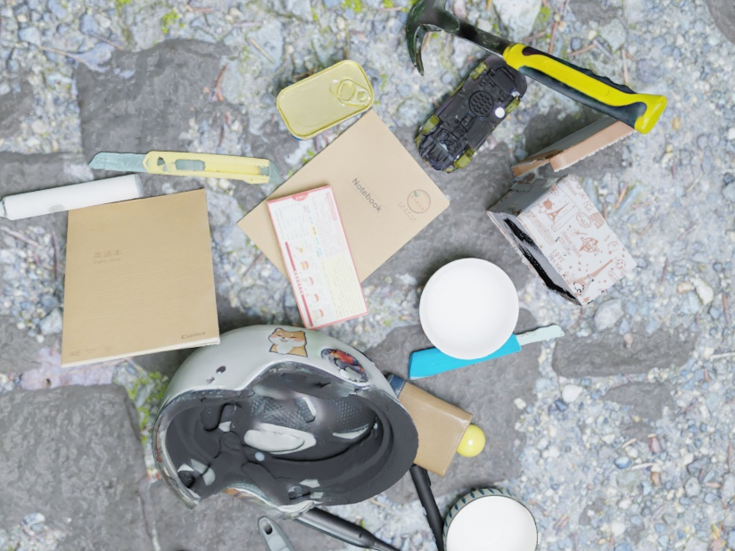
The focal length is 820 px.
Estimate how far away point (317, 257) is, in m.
0.934
